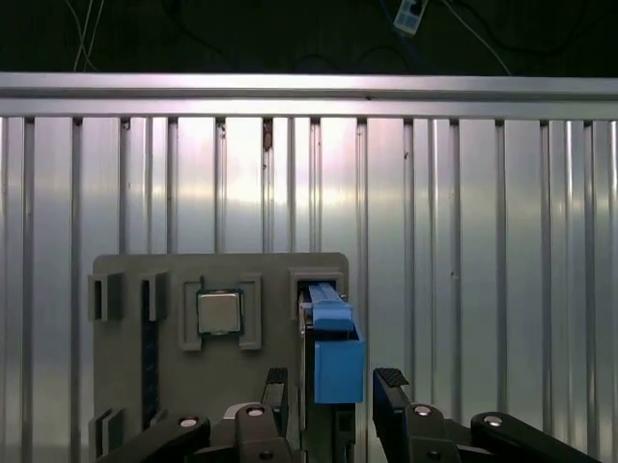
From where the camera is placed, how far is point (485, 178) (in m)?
0.327

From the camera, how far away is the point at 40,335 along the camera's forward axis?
0.313 m

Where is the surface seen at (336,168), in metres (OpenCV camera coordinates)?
(0.024, -0.058, 0.323)

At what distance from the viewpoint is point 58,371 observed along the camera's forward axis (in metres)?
0.313

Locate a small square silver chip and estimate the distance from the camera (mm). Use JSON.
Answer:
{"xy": [219, 312], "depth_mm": 297}

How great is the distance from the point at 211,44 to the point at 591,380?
3.952 feet

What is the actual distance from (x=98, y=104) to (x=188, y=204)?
115 mm

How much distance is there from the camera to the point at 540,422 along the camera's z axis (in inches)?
12.67

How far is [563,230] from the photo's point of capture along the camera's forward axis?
12.86 inches

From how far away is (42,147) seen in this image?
31.7 centimetres

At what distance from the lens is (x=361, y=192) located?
1.066 ft

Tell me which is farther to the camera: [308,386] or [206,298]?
[206,298]

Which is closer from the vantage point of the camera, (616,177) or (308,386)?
(308,386)

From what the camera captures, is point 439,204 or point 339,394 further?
point 439,204

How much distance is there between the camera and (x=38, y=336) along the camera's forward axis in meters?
0.313

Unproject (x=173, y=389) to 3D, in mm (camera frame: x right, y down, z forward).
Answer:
(-109, 123, 308)

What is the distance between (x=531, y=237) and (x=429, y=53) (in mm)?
1031

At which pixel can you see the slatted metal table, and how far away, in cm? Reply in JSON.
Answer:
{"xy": [463, 241], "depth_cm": 32.5}

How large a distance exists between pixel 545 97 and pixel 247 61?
990 mm
